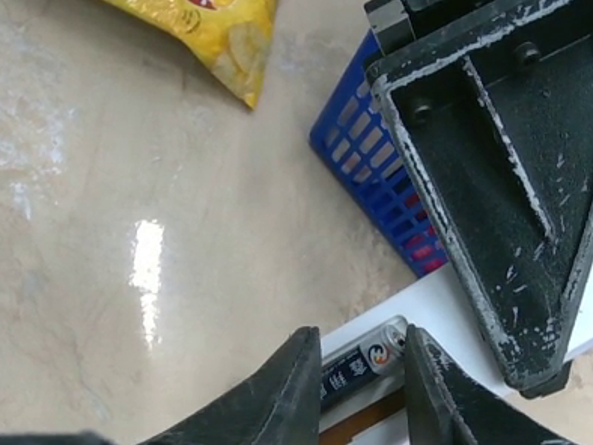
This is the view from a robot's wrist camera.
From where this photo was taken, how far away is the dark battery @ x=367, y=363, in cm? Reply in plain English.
The camera is 14.7 centimeters from the dark battery @ x=367, y=363.
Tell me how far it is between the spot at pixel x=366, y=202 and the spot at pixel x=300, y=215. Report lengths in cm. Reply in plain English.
Roughly 6.4 centimeters in a straight line.
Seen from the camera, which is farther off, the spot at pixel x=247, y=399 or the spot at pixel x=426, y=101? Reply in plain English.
The spot at pixel x=426, y=101 is further.
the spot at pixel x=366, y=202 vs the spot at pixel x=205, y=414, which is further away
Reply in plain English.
Farther: the spot at pixel x=366, y=202
